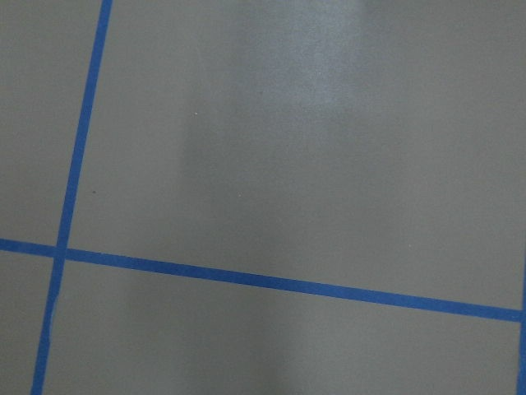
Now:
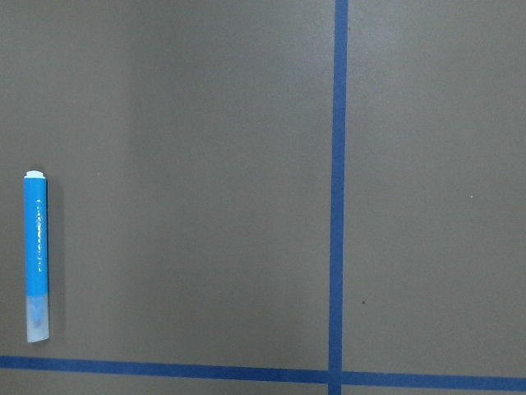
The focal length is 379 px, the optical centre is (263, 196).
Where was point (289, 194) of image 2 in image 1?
[48, 94]
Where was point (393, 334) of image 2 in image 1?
[115, 221]
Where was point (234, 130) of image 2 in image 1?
[11, 36]
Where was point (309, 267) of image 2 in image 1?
[54, 157]
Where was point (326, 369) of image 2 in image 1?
[54, 245]
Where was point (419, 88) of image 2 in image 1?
[170, 17]
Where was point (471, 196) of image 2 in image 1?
[198, 111]
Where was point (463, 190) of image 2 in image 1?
[192, 106]
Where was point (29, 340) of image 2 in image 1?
out of view
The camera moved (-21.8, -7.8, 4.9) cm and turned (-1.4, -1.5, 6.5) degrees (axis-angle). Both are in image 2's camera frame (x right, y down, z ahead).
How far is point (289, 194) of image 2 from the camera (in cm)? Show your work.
Match in image 1: (48, 94)
Lens distortion: small
With the camera's turn undone = (48, 94) rotated by (1.4, 1.5, -6.5) degrees = (49, 110)
Parallax in x = 49 − 289 = -240 px
Pixels from centre = 49 − 263 = -214 px
Depth = (focal length × move right − pixels from centre × move ahead) / parallax = (379 × (-21.8) − (-214) × 4.9) / (-240) = (-8262.2 − (-1048.6)) / (-240) = -7213.6 / (-240) = 30.1 cm
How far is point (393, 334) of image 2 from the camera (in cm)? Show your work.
Match in image 1: (115, 221)
Lens distortion: small
With the camera's turn undone = (115, 221) rotated by (1.4, 1.5, -6.5) degrees = (130, 227)
Parallax in x = 130 − 393 = -263 px
Pixels from centre = 130 − 263 = -133 px
Depth = (focal length × move right − pixels from centre × move ahead) / parallax = (379 × (-21.8) − (-133) × 4.9) / (-263) = (-8262.2 − (-651.7)) / (-263) = -7610.5 / (-263) = 28.9 cm
